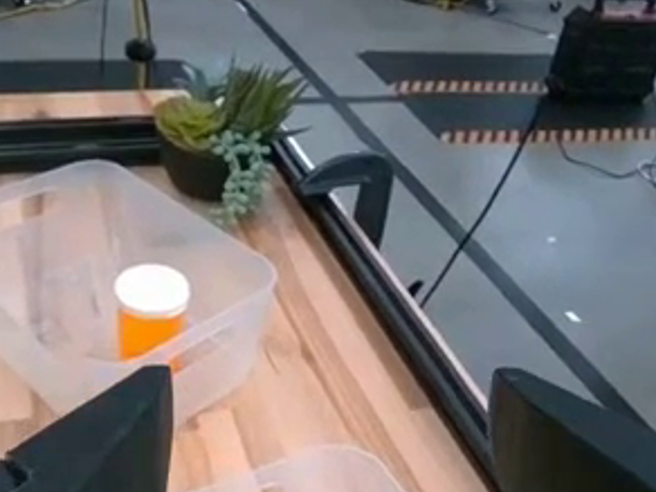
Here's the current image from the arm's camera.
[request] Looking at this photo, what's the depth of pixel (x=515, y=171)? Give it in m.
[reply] 2.787 m.
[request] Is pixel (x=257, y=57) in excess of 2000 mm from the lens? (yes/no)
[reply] Yes.
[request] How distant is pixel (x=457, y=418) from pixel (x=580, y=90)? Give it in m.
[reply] 3.209 m.
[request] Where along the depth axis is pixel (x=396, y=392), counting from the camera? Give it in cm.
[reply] 49.9 cm.
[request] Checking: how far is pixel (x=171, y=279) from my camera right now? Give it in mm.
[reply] 443 mm.
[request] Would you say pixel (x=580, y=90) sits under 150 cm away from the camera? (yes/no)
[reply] No.
